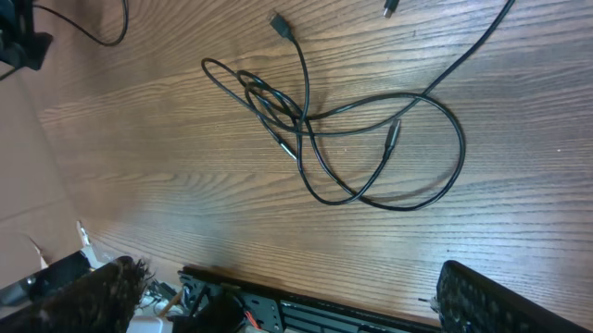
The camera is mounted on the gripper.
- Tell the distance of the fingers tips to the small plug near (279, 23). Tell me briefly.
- 31.1 centimeters, roughly.
